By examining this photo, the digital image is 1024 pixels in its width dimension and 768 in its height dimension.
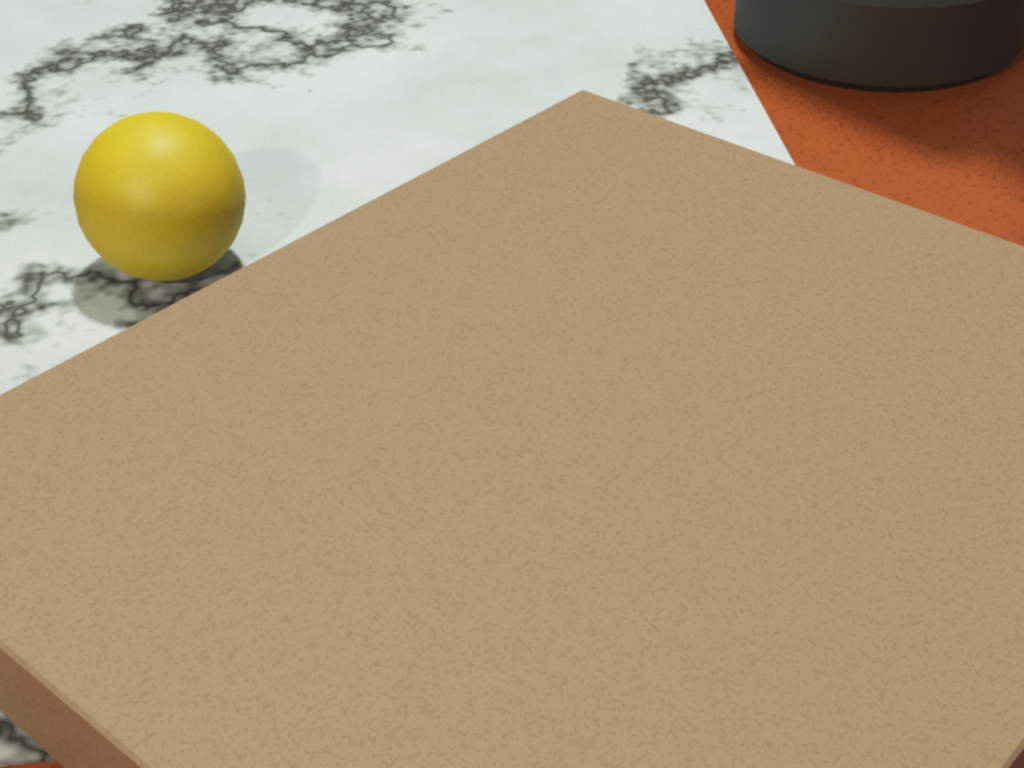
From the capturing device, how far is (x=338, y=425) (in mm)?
317

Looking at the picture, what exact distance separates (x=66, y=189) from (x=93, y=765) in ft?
0.776

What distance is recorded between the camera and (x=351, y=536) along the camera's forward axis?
0.947 ft

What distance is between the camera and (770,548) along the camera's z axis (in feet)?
0.931

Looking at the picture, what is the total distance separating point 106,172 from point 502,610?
177 mm

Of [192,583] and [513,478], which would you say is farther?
[513,478]

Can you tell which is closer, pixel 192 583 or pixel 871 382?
pixel 192 583

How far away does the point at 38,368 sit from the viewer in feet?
1.241

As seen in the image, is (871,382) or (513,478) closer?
(513,478)

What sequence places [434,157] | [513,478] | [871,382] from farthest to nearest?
[434,157], [871,382], [513,478]

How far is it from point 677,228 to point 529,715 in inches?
6.46

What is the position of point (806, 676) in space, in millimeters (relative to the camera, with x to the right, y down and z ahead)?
(50, 50, 258)

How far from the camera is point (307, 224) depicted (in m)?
0.434

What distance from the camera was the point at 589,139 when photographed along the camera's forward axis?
0.420 meters

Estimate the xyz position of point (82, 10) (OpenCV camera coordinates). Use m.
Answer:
(-0.161, -0.140, 0.566)

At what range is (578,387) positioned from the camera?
32.6 cm

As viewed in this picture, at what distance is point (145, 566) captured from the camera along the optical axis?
0.928 ft

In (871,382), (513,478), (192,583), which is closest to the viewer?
(192,583)

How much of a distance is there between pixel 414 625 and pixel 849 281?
0.149m

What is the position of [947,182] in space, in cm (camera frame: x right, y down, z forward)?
(13.0, -6.0, 44.9)

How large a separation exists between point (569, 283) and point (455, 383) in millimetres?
48

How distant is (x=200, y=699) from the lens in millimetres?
256

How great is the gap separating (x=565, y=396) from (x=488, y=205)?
8.5 centimetres
